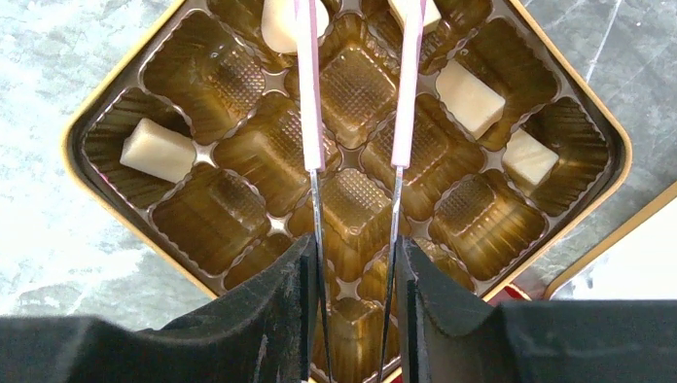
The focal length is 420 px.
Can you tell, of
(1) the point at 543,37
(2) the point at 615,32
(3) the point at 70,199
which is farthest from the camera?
(3) the point at 70,199

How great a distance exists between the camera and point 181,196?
0.681 feet

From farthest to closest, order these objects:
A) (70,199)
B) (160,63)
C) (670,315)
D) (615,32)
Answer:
(70,199) → (615,32) → (160,63) → (670,315)

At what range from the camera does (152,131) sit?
20.1cm

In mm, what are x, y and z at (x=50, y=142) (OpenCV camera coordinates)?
(-157, -27, 243)

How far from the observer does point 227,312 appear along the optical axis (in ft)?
0.277

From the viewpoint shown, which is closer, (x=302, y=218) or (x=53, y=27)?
(x=302, y=218)

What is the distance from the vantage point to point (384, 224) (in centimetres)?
21.2

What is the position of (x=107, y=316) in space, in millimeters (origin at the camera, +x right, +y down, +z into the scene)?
(-139, 76, 268)

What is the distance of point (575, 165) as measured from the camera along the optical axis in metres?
0.191

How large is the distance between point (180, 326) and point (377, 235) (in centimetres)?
14.3

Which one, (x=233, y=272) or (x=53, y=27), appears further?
(x=53, y=27)

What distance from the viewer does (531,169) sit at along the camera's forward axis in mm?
194

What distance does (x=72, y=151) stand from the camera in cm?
18.7

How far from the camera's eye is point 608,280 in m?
0.237

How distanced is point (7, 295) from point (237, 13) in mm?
224

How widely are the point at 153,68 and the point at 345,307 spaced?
0.508ft

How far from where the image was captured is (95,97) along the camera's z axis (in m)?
0.177

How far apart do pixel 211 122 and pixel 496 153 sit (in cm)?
12.8

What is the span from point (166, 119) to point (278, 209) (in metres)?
0.076

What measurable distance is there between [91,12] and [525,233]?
9.53 inches

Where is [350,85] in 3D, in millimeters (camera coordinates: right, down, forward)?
(7, -54, 214)

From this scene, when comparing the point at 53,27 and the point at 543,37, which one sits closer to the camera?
the point at 543,37
